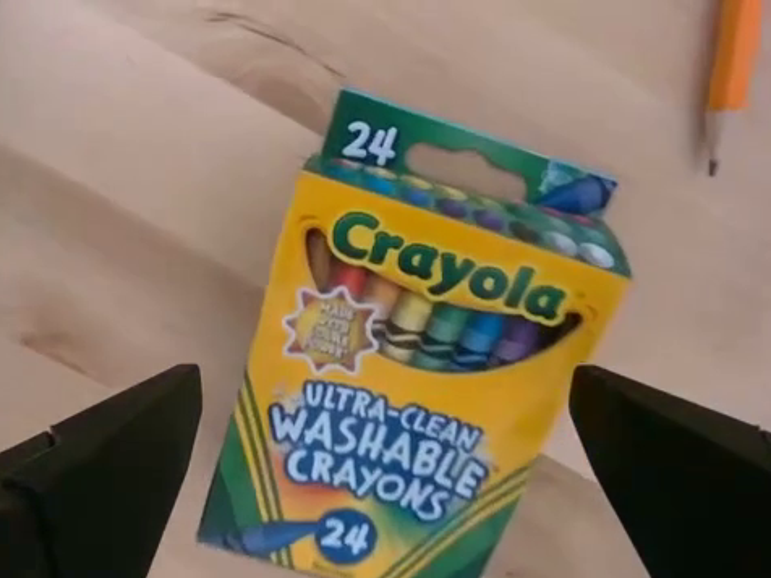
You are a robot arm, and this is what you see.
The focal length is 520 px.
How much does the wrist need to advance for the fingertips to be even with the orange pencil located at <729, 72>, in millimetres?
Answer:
25 millimetres
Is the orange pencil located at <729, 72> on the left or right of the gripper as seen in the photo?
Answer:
right
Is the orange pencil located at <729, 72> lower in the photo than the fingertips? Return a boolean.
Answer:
false
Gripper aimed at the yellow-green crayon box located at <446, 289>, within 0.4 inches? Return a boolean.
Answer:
false
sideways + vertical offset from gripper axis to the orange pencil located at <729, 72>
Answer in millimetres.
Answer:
right by 71 millimetres; up by 61 millimetres
